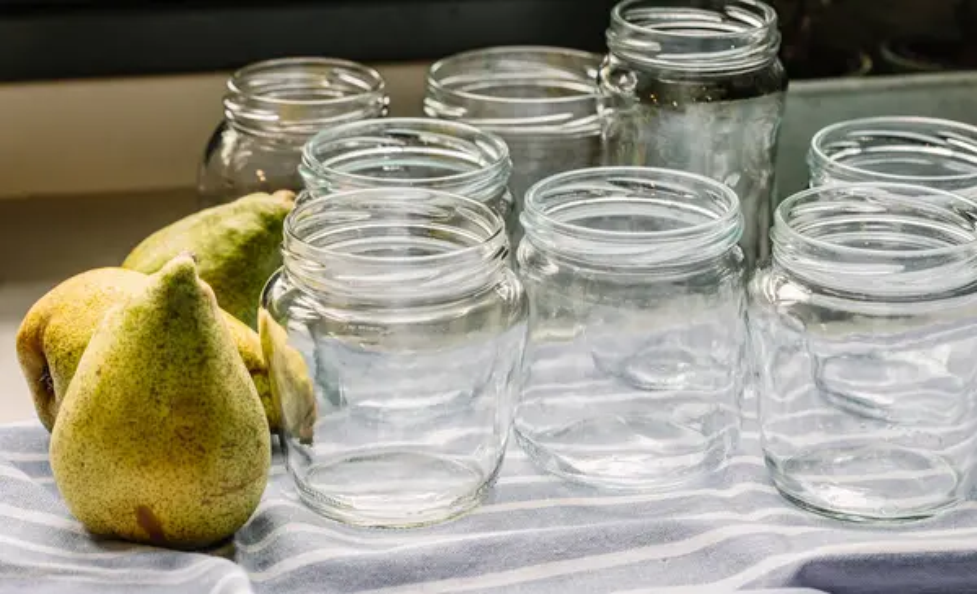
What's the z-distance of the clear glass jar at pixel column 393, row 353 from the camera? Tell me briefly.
About 81.0 centimetres from the camera.
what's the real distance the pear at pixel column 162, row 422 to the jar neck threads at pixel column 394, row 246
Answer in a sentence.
I get 11.9 centimetres.
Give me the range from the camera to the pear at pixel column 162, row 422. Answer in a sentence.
It's about 73.5 centimetres away.
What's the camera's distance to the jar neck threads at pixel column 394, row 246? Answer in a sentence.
It's roughly 81.8 centimetres from the lens.
